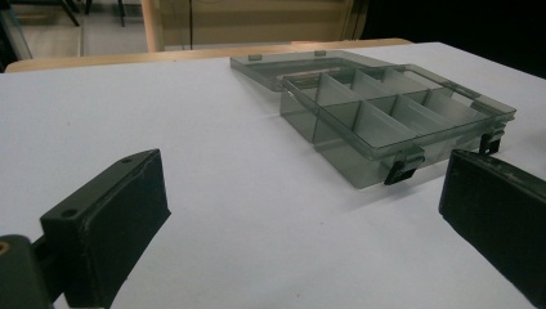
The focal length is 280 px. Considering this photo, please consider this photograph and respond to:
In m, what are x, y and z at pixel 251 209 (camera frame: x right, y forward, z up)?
(-0.013, 0.191, -0.038)

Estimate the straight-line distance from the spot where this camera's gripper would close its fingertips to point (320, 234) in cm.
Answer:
8.4

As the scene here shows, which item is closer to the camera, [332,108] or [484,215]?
[484,215]

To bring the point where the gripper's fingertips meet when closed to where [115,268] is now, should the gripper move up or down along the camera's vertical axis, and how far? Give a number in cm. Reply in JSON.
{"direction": "down", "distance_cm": 2.0}

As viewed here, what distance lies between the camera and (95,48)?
226.8cm

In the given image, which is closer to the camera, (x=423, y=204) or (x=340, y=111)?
(x=423, y=204)

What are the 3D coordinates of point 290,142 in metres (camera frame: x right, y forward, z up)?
(0.018, 0.259, 0.011)

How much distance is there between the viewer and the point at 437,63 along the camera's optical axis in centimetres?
50.8

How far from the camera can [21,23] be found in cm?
252.1

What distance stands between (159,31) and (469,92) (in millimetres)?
1487

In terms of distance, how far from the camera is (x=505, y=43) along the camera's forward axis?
938 mm

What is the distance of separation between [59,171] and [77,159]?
1.6cm

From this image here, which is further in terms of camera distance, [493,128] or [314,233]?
[493,128]

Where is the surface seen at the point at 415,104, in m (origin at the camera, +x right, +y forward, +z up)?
(0.134, 0.259, 0.046)

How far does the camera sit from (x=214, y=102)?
0.306m

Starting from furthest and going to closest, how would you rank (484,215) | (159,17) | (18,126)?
(159,17), (18,126), (484,215)

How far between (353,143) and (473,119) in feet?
0.485

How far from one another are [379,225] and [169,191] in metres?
0.148

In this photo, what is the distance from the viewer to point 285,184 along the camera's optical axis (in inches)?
8.41

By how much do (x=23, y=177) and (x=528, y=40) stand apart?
1.262 m

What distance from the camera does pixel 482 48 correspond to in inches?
39.60

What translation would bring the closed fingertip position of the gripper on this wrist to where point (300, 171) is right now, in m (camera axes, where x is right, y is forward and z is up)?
(0.013, 0.115, -0.008)

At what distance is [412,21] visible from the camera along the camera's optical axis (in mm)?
1265

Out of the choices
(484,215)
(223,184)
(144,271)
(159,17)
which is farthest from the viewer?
(159,17)

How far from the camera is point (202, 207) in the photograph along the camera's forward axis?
0.188 m

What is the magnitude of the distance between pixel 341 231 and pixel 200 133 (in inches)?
5.91

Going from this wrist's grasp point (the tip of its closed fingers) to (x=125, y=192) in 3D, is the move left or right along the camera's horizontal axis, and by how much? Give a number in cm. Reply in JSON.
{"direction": "left", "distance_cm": 4.7}
